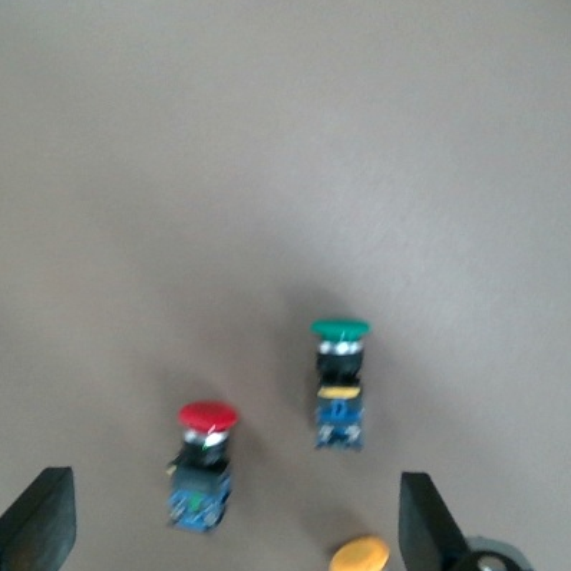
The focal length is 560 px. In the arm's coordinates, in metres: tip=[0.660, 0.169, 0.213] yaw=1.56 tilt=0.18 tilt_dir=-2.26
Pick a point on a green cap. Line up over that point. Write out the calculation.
Green cap: at (334, 330)
Spot straight below the gripper: (305, 371)
Gap right in the image ≈ 0.021 m
Gap up in the image ≈ 0.030 m
Image right, in the arm's axes = (cos(yaw), sin(yaw)) = (cos(1.56), sin(1.56)) = (0.011, 1.000)
Image up, in the arm's axes = (-sin(yaw), cos(yaw)) = (-1.000, 0.011)
Move = gap right × image right + gap up × image up = 0.021 × (0.011, 1.000) + 0.030 × (-1.000, 0.011) = (-0.030, 0.021) m
Goal = tip + move = (0.660, 0.169) + (-0.030, 0.021) = (0.630, 0.190) m
Length of the move = √((-0.030)² + 0.021²) = 0.037 m
Lined up before the move (within 0.02 m)? 0.037 ≥ 0.02, so no
